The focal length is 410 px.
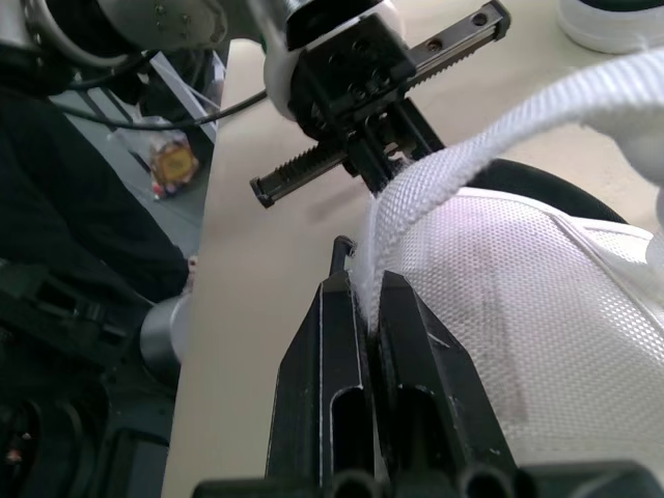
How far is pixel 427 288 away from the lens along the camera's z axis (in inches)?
4.12

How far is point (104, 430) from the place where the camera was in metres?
0.269

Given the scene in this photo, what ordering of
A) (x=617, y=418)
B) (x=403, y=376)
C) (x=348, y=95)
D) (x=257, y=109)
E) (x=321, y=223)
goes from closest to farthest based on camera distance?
(x=403, y=376) → (x=617, y=418) → (x=348, y=95) → (x=321, y=223) → (x=257, y=109)

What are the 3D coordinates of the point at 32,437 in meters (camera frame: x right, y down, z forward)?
(-0.181, 0.111, 0.239)

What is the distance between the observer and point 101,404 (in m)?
0.279

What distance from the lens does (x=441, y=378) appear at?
0.061 m

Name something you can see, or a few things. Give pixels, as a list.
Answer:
- white strap [498, 136]

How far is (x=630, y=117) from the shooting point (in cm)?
7.0

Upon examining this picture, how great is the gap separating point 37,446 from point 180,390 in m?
0.132

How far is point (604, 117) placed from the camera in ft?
0.228

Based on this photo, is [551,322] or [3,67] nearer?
[551,322]

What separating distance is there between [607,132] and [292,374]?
0.072 meters

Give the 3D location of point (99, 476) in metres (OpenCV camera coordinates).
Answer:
(-0.151, 0.145, 0.257)

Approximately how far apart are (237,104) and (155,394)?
240 millimetres

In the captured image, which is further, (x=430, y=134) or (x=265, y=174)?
(x=265, y=174)

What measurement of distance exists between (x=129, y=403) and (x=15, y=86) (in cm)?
22.1

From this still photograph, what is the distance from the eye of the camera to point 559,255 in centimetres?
10.9

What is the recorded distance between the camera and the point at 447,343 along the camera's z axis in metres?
0.068
